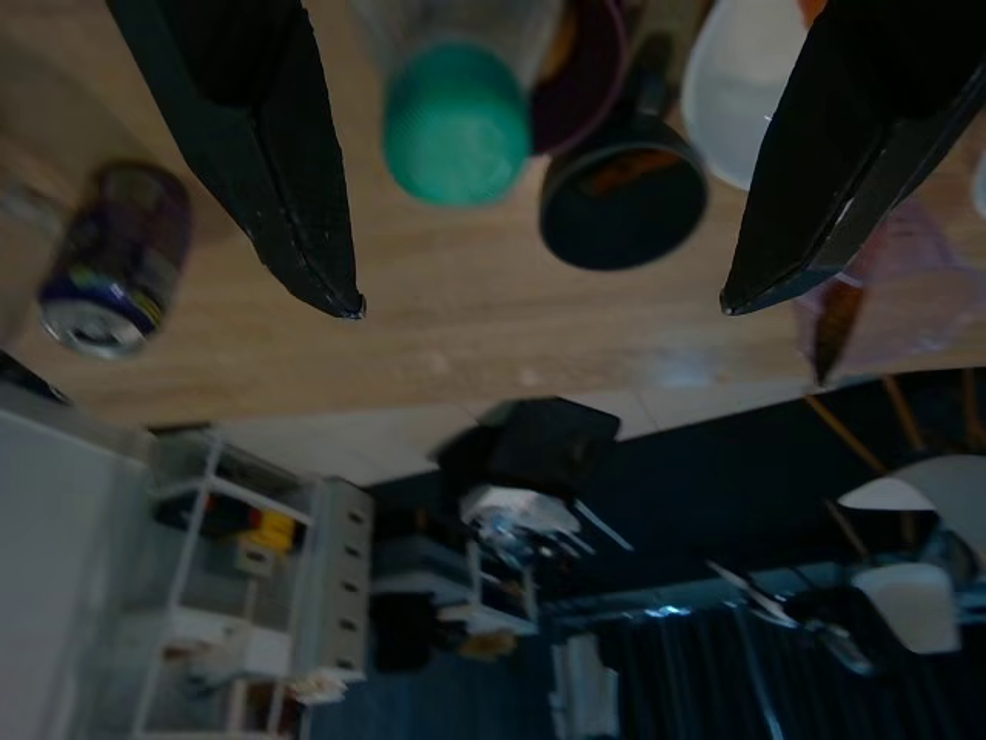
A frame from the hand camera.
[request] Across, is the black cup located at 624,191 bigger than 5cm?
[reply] yes
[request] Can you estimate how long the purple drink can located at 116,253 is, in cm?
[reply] 13cm
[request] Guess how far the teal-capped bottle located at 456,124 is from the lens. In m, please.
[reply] 0.12m
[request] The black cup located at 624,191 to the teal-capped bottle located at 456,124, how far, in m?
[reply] 0.27m
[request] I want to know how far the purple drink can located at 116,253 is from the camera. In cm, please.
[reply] 37cm
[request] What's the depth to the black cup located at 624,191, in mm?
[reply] 374mm
